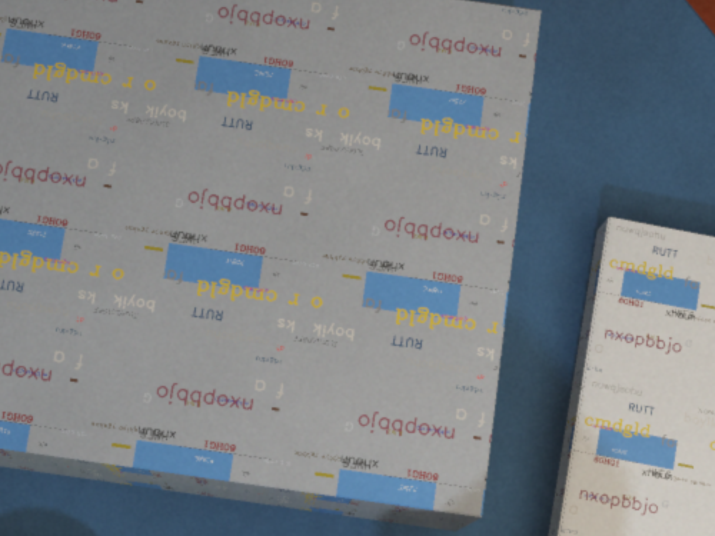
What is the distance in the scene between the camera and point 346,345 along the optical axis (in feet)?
2.313

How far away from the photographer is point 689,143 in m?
0.839

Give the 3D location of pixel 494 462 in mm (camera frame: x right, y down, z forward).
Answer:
(67, 96, 796)

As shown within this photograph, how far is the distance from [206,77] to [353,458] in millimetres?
184

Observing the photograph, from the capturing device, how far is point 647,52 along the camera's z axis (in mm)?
849

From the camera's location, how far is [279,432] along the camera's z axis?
0.695 metres

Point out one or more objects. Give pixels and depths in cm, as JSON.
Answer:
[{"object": "book", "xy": [714, 448], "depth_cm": 77.5}, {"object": "box", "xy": [225, 235], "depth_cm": 71.3}]

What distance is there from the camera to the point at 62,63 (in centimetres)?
72.6

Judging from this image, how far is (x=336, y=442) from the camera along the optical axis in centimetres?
69.5

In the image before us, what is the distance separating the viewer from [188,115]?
0.724m

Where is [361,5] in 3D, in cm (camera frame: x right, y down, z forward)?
(0.2, -12.1, 74.1)

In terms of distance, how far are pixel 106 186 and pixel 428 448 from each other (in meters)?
0.184

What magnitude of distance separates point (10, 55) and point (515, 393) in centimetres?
29.5

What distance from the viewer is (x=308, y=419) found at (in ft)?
2.286

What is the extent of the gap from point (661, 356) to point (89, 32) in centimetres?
31.3
